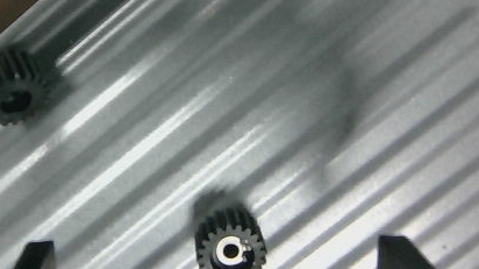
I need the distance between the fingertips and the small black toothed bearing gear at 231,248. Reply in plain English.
Distance from the fingertips to the small black toothed bearing gear at 231,248: 12 millimetres.
